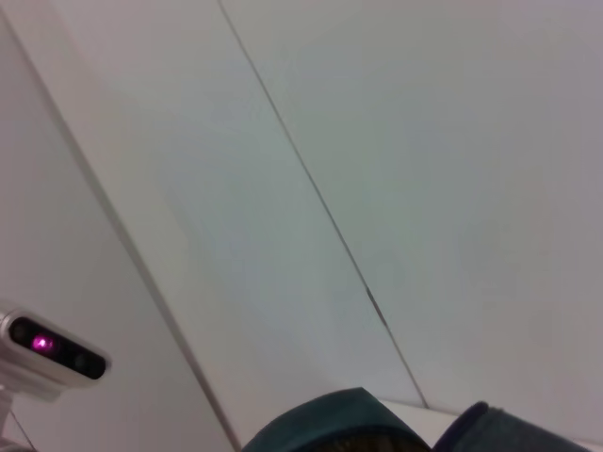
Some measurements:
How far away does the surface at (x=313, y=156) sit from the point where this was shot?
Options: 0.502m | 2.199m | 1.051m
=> 0.502m
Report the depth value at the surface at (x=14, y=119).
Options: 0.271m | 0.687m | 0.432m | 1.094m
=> 1.094m
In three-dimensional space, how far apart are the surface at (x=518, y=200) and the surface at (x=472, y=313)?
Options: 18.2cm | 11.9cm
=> 11.9cm
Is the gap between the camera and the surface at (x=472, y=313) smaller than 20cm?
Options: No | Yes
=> No
